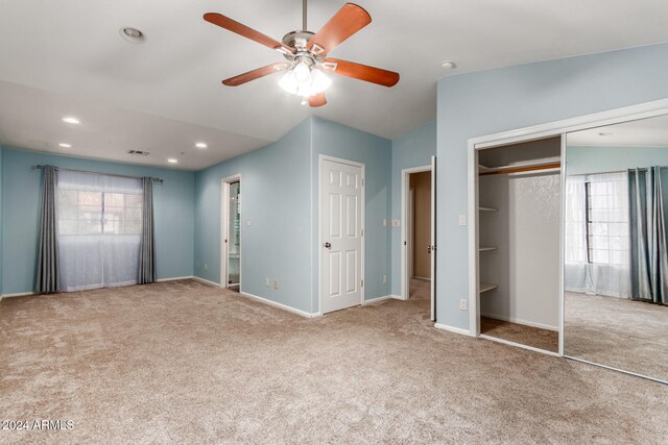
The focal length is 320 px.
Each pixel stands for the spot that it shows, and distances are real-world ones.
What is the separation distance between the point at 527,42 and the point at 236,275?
5.90 metres

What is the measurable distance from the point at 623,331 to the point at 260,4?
12.9ft

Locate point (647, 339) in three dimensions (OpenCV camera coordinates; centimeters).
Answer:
(252, 94, 257)

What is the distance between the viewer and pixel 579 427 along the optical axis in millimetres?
1844

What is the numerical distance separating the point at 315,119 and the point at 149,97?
1.90m

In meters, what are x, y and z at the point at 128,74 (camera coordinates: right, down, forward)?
(-1.94, -1.40, 3.03)

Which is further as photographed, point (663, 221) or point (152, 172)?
point (152, 172)

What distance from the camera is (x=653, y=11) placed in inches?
83.7

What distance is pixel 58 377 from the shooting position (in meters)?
2.45

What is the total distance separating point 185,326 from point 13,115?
3097mm

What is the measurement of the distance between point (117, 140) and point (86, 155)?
1565 millimetres

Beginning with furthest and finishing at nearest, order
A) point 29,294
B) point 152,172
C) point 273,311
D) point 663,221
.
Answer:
point 152,172
point 29,294
point 273,311
point 663,221

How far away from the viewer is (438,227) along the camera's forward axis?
363 cm

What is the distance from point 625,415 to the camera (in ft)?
6.47

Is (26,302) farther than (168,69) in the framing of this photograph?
Yes

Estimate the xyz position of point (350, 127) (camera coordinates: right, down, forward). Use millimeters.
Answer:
(234, -1375, 4633)

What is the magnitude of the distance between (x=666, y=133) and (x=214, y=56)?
12.1 feet

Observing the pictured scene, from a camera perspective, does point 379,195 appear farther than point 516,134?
Yes

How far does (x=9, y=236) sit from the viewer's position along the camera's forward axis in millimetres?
5184

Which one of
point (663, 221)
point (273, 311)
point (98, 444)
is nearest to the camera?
point (98, 444)

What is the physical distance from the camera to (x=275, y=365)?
8.77ft

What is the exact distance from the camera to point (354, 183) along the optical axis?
468 centimetres

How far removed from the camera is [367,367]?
2.63 meters
